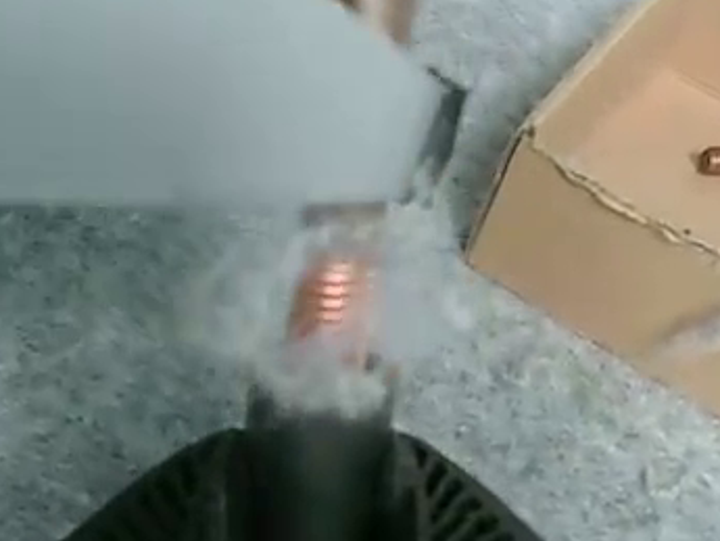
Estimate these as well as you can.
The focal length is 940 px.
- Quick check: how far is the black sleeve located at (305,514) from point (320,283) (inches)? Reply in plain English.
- Roughly 1.2 inches in a straight line.
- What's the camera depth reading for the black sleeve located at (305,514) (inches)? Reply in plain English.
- It's 4.7 inches away.
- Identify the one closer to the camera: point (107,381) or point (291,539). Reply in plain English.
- Point (291,539), by the look of it.
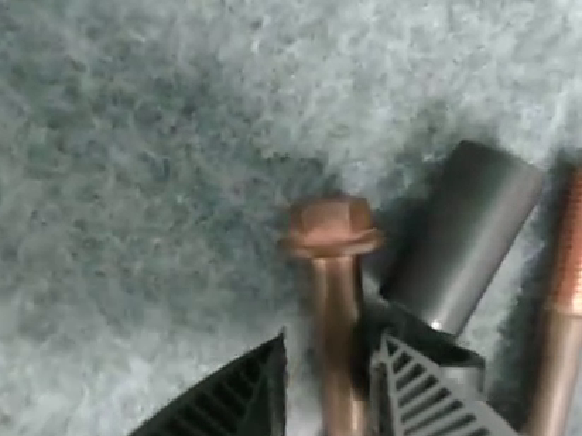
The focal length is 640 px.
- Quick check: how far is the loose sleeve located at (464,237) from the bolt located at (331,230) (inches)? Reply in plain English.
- Roughly 1.0 inches in a straight line.
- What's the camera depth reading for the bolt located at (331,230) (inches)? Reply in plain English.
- It's 4.5 inches away.
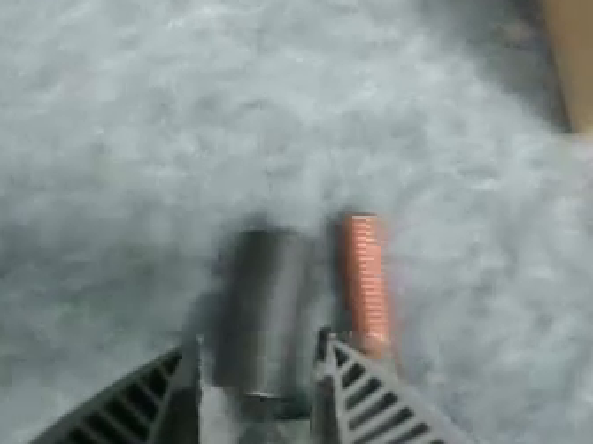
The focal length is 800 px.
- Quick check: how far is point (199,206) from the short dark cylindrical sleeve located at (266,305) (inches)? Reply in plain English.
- Roughly 1.2 inches in a straight line.
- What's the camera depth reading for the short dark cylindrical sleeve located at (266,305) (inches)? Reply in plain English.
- It's 6.5 inches away.
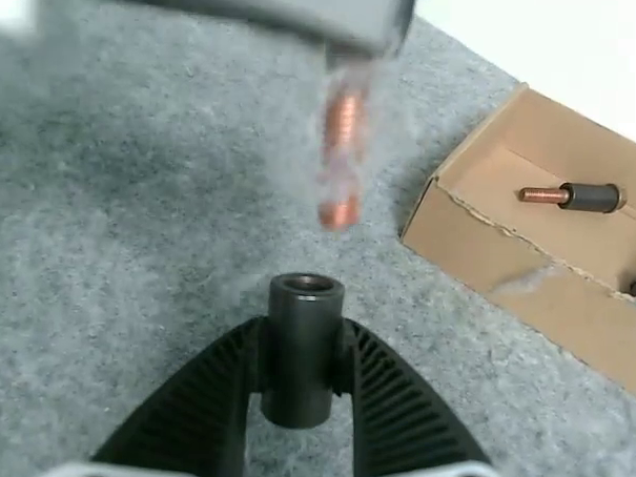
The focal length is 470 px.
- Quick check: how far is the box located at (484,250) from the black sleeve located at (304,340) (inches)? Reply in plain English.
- Roughly 6.1 inches in a straight line.
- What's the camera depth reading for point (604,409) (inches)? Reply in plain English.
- It's 8.8 inches away.
